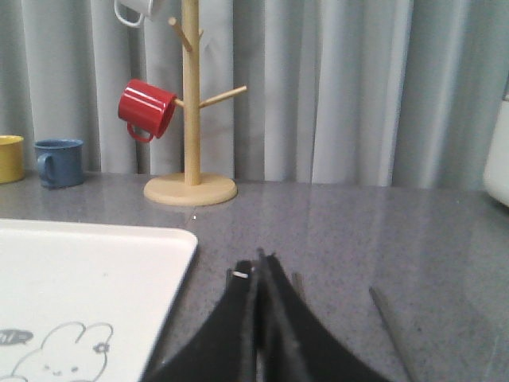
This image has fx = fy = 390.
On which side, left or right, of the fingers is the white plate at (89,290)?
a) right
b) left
b)

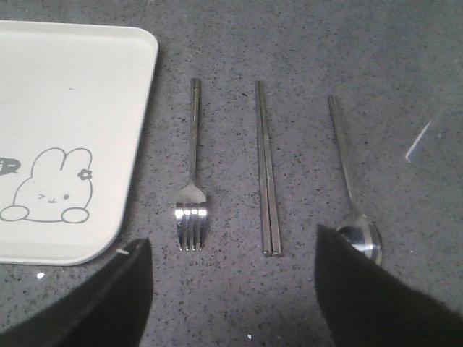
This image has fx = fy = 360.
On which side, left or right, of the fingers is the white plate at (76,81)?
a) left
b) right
a)

